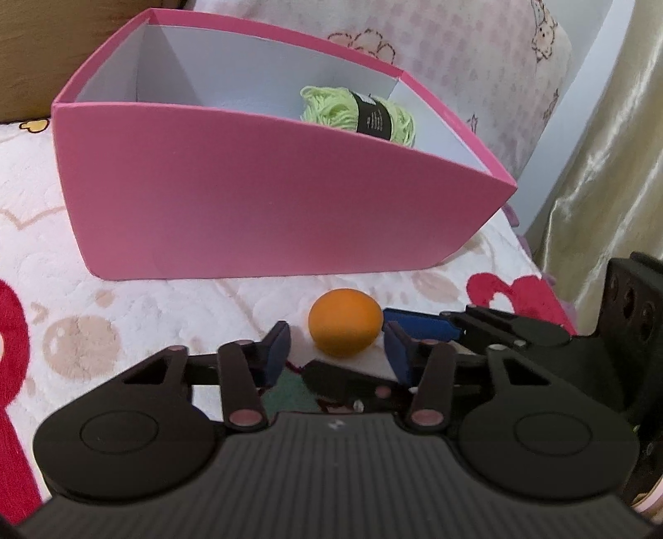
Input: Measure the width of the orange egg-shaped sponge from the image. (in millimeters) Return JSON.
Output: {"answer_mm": 41}
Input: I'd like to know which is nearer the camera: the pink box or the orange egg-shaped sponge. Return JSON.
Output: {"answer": "pink box"}
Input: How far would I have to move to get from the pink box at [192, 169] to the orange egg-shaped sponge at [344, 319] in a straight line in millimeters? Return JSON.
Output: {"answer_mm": 105}
